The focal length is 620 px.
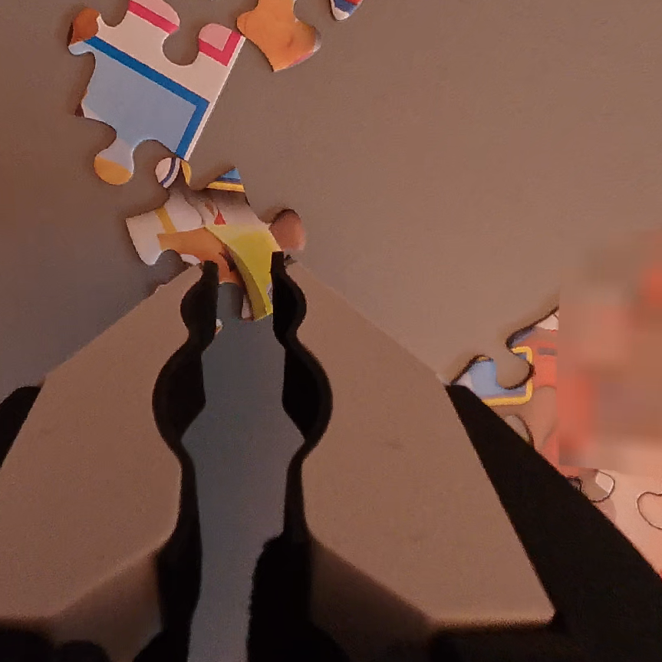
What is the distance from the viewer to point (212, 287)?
12.9 centimetres

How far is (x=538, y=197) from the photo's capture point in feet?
0.56

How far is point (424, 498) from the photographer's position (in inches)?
3.12

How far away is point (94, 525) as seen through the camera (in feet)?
0.23

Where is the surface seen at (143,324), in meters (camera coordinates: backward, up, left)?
(-0.104, 0.001, 0.034)

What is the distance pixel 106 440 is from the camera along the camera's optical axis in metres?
0.08

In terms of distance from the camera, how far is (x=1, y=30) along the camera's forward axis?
0.15 meters

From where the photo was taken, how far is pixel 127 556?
2.61 inches

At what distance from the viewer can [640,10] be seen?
0.554 ft

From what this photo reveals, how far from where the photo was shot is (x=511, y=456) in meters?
0.09
